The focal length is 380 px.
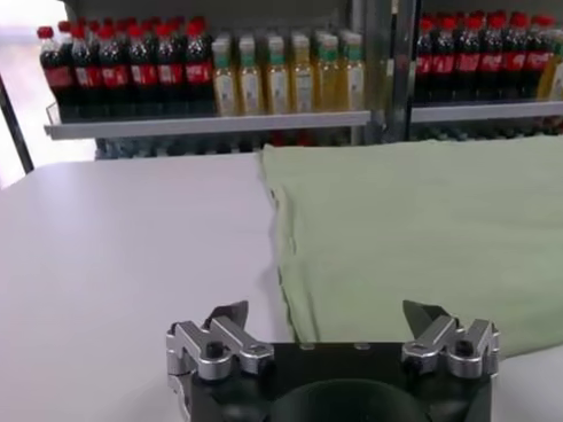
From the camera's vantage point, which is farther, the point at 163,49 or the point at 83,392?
the point at 163,49

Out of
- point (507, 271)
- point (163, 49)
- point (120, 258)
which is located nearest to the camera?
point (507, 271)

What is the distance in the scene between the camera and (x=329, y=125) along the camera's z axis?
42.35 inches

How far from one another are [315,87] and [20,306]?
922 mm

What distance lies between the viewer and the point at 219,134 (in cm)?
131.1

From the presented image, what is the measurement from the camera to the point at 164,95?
1048 mm

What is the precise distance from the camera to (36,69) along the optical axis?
1.52 m

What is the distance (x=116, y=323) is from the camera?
0.28 metres

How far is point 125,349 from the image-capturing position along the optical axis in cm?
25.4

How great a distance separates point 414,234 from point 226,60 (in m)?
0.83

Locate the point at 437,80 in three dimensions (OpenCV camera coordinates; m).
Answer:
(0.451, -0.375, 1.068)

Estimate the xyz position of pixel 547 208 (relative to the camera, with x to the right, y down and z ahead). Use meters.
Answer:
(0.289, -0.003, 0.391)

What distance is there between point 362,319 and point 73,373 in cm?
19.0

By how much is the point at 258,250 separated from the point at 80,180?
0.30 metres

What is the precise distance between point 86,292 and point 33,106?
5.241ft

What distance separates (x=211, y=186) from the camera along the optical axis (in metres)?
0.48

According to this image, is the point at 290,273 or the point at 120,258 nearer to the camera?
the point at 290,273

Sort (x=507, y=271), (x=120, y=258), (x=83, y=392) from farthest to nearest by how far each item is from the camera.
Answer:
(x=120, y=258) → (x=507, y=271) → (x=83, y=392)

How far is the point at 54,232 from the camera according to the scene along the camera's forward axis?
15.51 inches

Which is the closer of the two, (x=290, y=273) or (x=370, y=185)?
(x=290, y=273)

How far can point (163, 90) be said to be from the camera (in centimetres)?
104.1

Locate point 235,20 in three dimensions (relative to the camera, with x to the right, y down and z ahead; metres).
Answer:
(-0.150, -0.632, 1.270)

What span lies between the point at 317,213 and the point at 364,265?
3.90 inches
